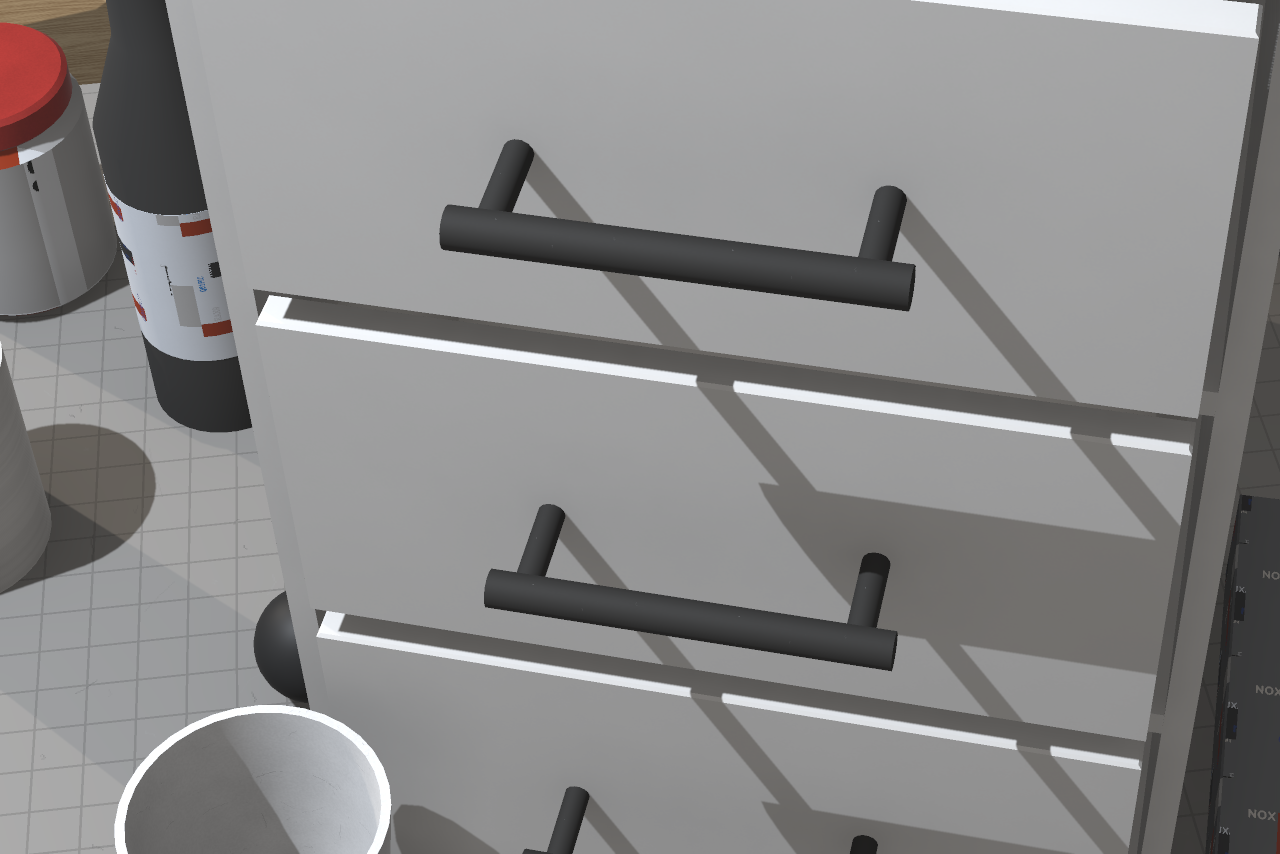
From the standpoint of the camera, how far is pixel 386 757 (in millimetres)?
859

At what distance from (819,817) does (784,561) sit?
118 millimetres

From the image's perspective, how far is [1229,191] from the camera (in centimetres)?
61.6

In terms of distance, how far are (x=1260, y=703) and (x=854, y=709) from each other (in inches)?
7.00

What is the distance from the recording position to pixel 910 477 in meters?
0.71

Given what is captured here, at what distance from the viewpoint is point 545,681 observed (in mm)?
811

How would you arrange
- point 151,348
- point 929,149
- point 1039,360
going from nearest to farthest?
point 929,149 < point 1039,360 < point 151,348

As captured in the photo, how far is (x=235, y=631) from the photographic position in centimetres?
99.3

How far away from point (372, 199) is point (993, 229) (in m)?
0.16

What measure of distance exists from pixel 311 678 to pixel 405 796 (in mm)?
51

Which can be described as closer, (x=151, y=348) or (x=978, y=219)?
(x=978, y=219)

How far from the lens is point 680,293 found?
0.68m

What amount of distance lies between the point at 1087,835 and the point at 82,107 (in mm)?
516

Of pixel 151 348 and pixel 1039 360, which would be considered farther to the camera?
pixel 151 348

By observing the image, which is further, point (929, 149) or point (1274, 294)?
point (1274, 294)

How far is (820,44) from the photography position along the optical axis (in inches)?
24.15

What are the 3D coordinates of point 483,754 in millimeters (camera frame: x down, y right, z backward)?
(103, -49, -846)

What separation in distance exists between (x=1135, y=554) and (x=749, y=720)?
0.473ft

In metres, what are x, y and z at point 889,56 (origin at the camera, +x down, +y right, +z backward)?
(-0.084, 0.057, -0.611)

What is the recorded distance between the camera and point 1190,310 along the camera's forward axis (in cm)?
64.5

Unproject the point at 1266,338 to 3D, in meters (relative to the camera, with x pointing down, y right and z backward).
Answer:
(-0.036, 0.252, -1.079)

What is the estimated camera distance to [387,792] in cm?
80.6

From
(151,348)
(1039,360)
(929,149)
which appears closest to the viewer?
(929,149)
